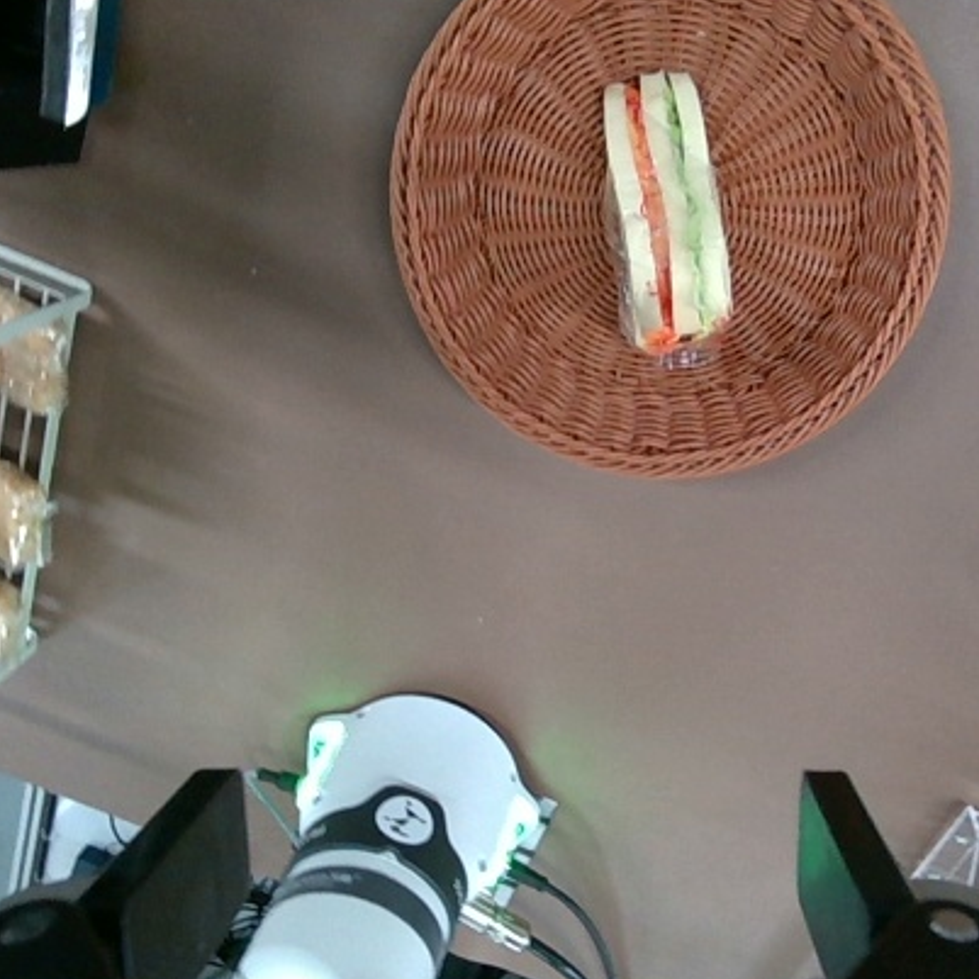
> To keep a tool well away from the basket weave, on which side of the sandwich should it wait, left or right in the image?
Left.
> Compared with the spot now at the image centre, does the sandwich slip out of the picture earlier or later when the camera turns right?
Later.
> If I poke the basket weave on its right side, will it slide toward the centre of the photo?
Yes.
